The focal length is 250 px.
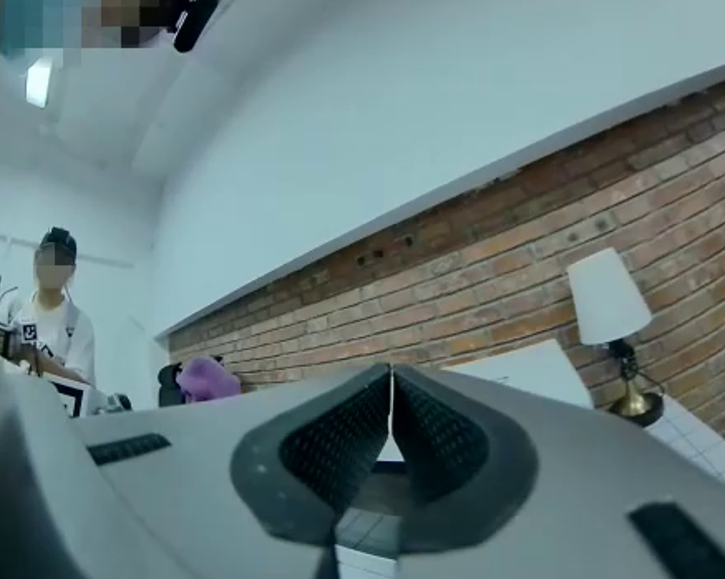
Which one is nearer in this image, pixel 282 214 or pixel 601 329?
pixel 601 329

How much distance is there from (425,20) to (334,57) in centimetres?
46.7

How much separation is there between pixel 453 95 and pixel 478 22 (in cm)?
35.3

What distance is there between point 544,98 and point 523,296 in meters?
0.525

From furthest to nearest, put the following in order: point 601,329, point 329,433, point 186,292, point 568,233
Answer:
point 186,292 → point 568,233 → point 601,329 → point 329,433

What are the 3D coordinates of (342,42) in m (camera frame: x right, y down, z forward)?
(-0.128, -1.164, 0.851)

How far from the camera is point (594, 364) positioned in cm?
47.9

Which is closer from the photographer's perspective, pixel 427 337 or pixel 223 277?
pixel 427 337

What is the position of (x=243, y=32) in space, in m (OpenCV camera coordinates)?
(-0.860, -1.636, 1.062)

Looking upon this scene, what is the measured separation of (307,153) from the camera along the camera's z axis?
896 millimetres

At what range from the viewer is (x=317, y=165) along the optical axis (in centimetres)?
85.6

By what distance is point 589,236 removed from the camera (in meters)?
0.486

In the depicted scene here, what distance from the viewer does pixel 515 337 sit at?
0.600 m

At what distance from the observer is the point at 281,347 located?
1132 mm

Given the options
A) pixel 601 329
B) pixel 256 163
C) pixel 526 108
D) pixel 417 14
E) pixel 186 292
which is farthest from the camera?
pixel 186 292

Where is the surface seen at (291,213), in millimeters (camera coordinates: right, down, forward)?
(-279, -286, 922)

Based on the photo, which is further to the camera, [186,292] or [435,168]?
[186,292]

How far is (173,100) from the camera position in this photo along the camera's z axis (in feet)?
4.677

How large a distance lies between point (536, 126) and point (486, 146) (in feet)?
0.448

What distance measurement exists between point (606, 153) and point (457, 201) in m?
0.467

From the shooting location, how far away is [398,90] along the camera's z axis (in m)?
0.666

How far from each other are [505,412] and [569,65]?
84.2cm

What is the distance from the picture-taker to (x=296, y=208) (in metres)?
0.908
